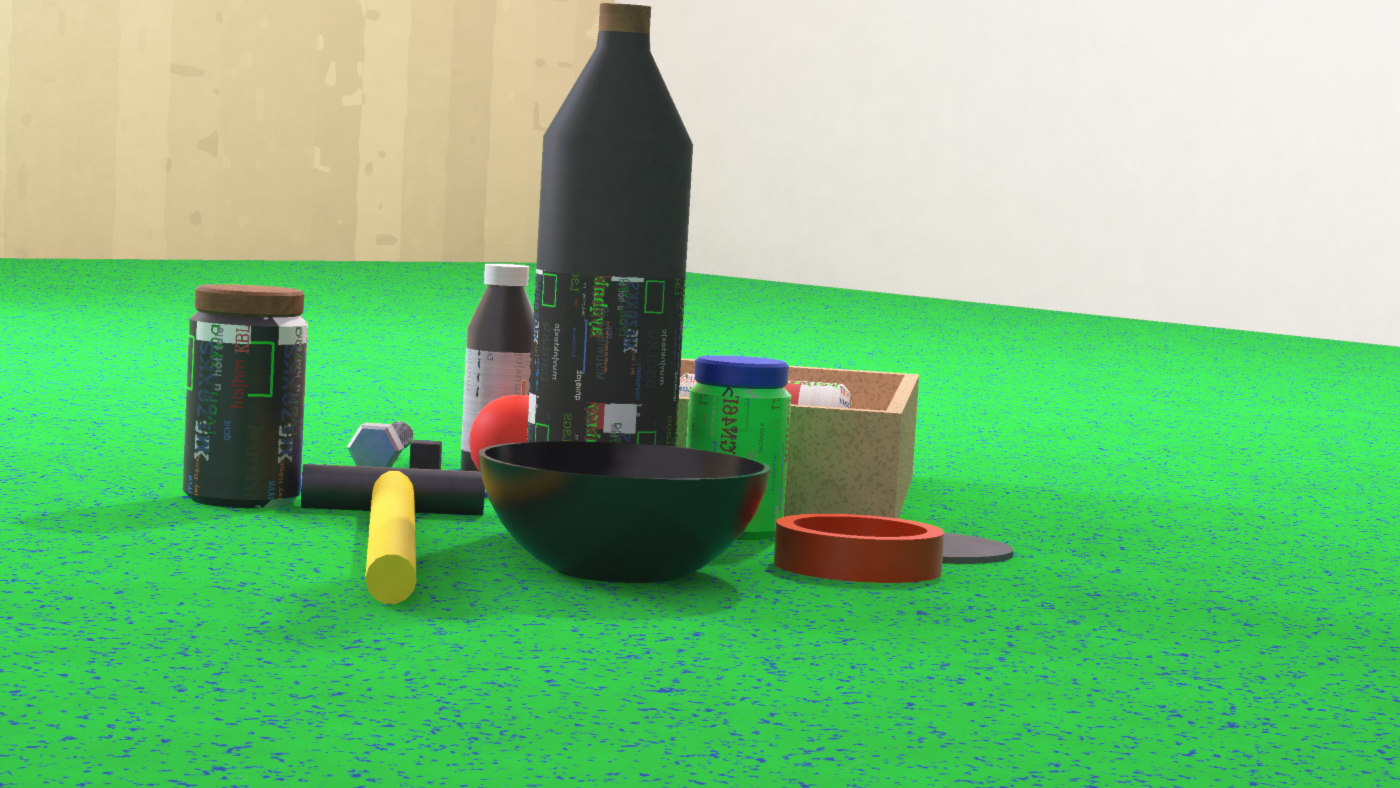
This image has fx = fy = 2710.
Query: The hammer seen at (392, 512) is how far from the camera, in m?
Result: Roughly 1.47 m.
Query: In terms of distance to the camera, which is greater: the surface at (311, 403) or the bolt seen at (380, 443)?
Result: The surface at (311, 403).
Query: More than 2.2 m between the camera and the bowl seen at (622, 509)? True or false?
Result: False.
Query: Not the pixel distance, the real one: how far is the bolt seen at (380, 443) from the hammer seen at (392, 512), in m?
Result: Roughly 0.36 m.
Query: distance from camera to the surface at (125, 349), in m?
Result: Roughly 2.63 m.
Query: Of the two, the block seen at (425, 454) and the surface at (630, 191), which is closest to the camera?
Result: The surface at (630, 191).
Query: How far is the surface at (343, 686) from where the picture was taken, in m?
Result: Roughly 1.13 m.
